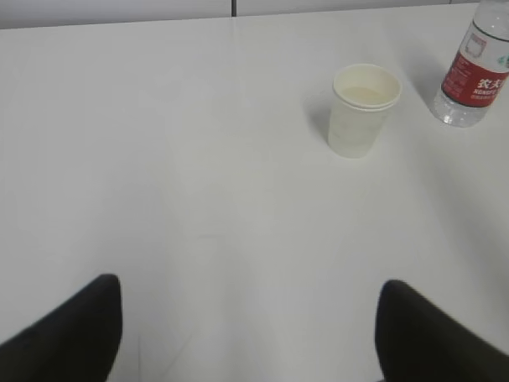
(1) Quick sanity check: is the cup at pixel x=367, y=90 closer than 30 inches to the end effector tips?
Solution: yes
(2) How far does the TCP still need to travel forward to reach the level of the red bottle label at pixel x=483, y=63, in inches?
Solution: 14.3 inches
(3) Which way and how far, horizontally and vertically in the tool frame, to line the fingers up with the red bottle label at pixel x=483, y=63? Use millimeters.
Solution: 249 millimeters right, 37 millimeters up
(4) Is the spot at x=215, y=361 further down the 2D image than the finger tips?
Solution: yes
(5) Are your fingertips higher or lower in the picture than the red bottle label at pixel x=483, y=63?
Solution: lower
